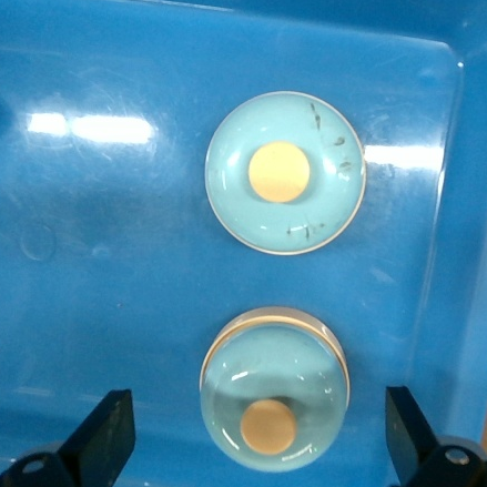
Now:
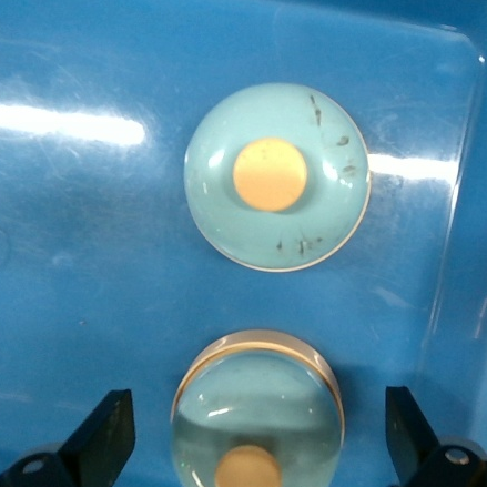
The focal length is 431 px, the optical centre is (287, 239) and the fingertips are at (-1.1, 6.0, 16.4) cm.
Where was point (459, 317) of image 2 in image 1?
[445, 295]
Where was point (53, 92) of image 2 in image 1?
[89, 106]
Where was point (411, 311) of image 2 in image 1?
[404, 287]
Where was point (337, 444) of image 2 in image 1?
[343, 401]
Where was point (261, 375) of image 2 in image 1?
[276, 343]
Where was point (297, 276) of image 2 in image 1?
[305, 258]
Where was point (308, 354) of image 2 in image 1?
[317, 326]
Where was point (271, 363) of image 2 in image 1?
[284, 333]
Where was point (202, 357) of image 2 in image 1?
[225, 331]
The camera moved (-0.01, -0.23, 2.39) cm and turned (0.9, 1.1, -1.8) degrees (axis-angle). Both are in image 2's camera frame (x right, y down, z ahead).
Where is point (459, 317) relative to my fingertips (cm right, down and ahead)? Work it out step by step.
Match in image 1: (445, 295)
Lens distortion: small
Corrected for the turn = (445, 295) rotated by (-0.9, -1.1, 1.8) degrees = (434, 306)
Parallax in x = 434 - 459 = -25 px
Pixels from centre = 434 - 287 = 147 px
Depth = (focal length * move right - pixels from centre * move ahead) / parallax = (431 * (-0.01) - 147 * 2.39) / (-25) = (-4.31 - 351.33) / (-25) = -355.64 / (-25) = 14.2 cm
Right of the camera = (x - centre x) * depth / focal length = (459 - 287) * 14.2 / 431 = 5.7 cm
Down from the camera = (y - centre y) * depth / focal length = (317 - 239) * 14.2 / 431 = 2.6 cm
Offset = (right, down, depth) - fingertips = (5.7, 2.6, 14.2) - (-1.1, 6.0, 16.4) = (6.8, -3.4, -2.2) cm
Between the fingers? no
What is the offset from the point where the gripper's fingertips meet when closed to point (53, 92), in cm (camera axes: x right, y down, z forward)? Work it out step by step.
Match in image 1: (89, 106)
Lens distortion: small
Corrected for the turn = (89, 106) rotated by (-0.9, -1.1, 1.8) degrees = (84, 106)
Parallax in x = 84 - 53 = 31 px
Pixels from centre = 84 - 287 = -203 px
Depth = (focal length * move right - pixels from centre * move ahead) / parallax = (431 * (-0.01) - (-203) * 2.39) / 31 = (-4.31 - (-485.17)) / 31 = 480.86 / 31 = 15.5 cm
Right of the camera = (x - centre x) * depth / focal length = (53 - 287) * 15.5 / 431 = -8.4 cm
Down from the camera = (y - centre y) * depth / focal length = (92 - 239) * 15.5 / 431 = -5.3 cm
Offset = (right, down, depth) - fingertips = (-8.4, -5.3, 15.5) - (-1.1, 6.0, 16.4) = (-7.3, -11.3, -0.9) cm
Between the fingers? no
